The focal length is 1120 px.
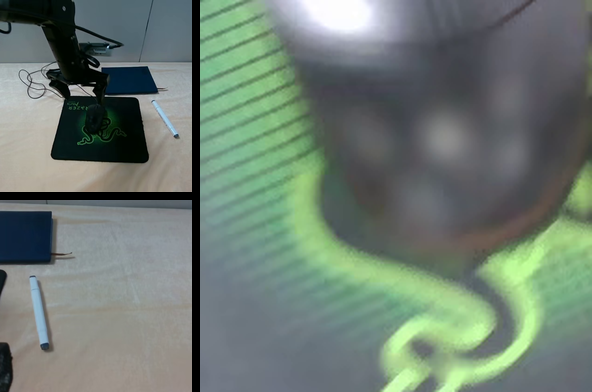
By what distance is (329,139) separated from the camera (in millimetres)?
198

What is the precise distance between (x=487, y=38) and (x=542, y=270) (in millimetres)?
76

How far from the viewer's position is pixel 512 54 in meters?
0.19

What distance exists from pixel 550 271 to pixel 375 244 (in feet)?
0.13

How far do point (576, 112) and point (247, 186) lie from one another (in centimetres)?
6.9

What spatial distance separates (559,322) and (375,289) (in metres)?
0.04

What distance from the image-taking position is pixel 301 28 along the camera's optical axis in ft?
0.61

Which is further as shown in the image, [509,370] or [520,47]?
[509,370]

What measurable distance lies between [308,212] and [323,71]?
0.164 feet

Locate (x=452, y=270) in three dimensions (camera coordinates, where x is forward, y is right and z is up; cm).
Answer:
(24.4, 1.2, -1.6)

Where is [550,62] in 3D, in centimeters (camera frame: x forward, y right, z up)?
(19.3, 2.7, 2.3)

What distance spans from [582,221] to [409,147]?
0.07m

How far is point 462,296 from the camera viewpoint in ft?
0.81

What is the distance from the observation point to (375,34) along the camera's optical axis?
0.610 ft

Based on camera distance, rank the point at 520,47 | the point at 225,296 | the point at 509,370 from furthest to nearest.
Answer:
the point at 509,370, the point at 225,296, the point at 520,47

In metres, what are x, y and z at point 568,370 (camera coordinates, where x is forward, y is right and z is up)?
(0.260, 0.040, -0.040)

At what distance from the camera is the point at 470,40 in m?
0.19

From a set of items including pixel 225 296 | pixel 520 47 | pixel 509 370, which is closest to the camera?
pixel 520 47

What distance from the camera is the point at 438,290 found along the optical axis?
0.25 metres

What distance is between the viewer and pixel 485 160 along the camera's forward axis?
198 mm

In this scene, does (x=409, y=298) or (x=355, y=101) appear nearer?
(x=355, y=101)

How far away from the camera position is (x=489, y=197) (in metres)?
0.20

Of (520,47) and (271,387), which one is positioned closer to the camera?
(520,47)
